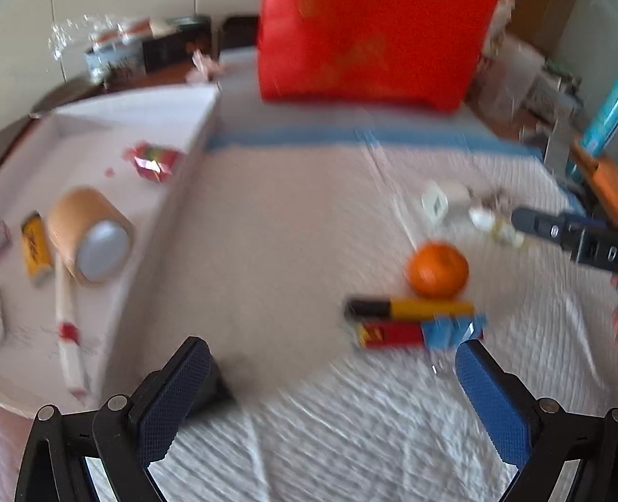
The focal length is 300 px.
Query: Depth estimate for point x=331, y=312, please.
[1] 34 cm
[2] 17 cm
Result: [2]
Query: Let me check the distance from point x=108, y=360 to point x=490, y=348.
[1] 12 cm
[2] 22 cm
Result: [2]
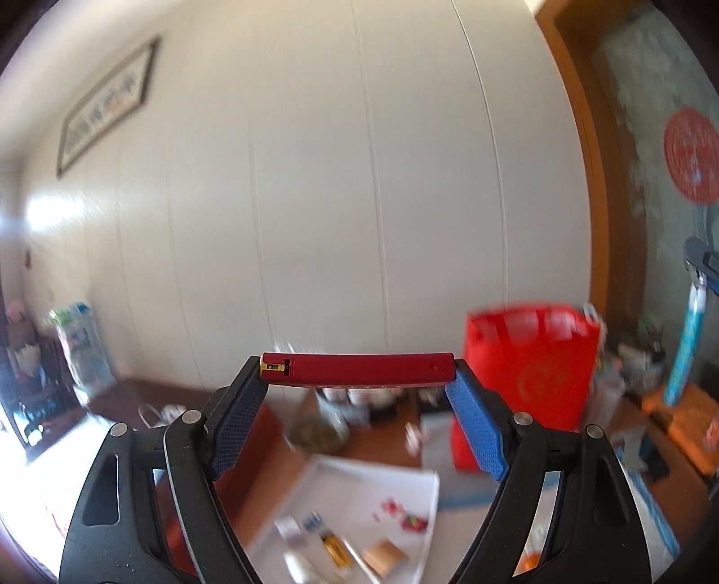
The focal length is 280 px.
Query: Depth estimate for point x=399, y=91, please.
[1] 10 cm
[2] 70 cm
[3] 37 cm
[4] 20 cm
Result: [2]
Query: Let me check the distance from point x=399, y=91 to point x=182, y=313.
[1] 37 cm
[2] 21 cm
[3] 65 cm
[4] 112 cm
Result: [4]
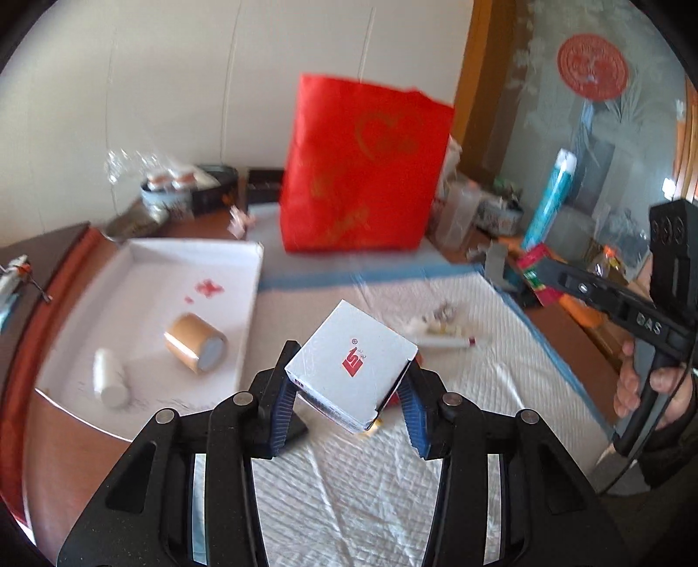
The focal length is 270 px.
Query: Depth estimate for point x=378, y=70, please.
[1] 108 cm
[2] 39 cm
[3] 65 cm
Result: [3]
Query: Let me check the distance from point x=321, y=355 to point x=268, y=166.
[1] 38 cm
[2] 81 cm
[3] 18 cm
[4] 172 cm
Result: [2]
